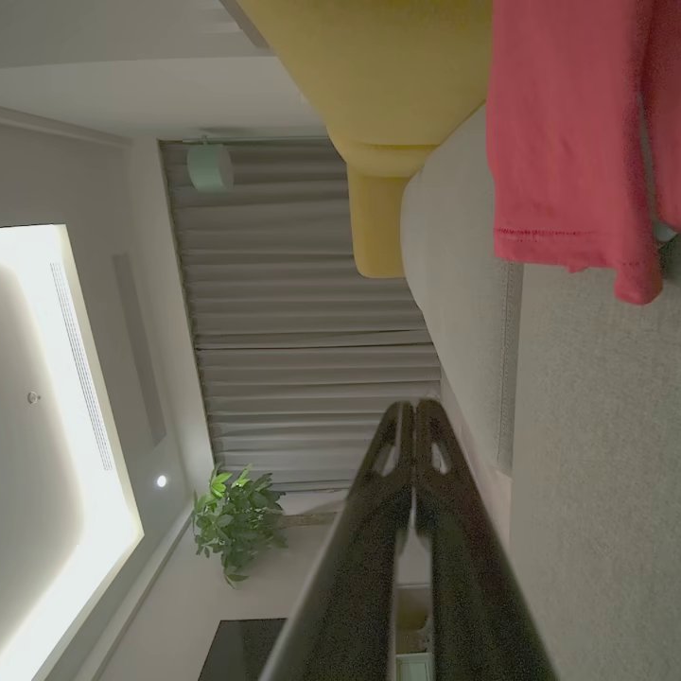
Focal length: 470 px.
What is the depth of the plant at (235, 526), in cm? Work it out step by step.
Actual span ≈ 59.7 cm
Edges: (195, 529), (277, 524)
Apparent span = sqrt((277 - 195)^2 + (529 - 524)^2) = 82 px
Distance = focal length * actual span / apparent span = 470 * 59.7 / 82 = 342.2 cm
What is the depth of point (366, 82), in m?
0.706
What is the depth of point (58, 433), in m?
2.580
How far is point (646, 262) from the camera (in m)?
0.166
